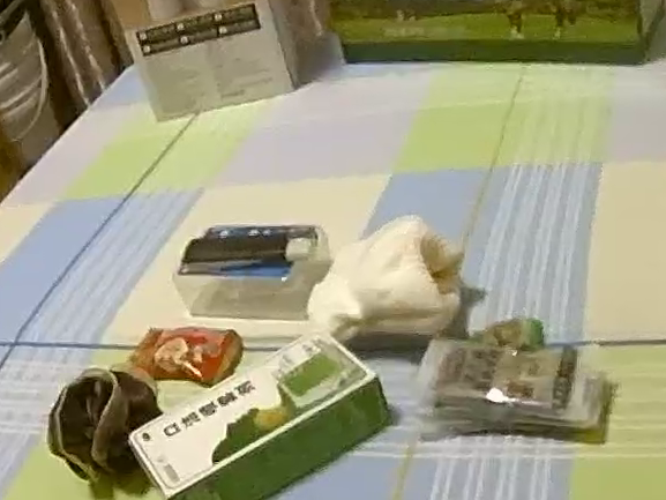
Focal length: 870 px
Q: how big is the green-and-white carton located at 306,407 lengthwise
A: Around 0.110 meters
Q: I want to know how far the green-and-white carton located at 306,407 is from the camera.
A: Around 0.395 meters
